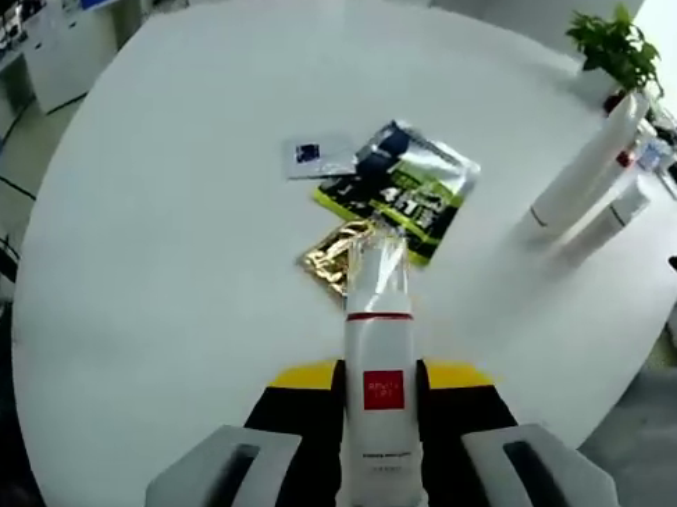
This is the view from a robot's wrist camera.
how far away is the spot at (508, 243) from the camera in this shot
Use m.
Approx. 0.253 m.
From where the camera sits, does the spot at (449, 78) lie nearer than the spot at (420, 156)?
No.
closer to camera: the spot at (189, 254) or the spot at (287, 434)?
The spot at (287, 434).
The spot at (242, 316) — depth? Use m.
Approx. 0.197 m.
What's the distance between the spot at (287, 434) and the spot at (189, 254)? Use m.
Approx. 0.184 m.
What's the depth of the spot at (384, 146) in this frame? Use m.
Approx. 0.292 m.
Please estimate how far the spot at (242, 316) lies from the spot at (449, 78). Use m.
Approx. 0.476 m.
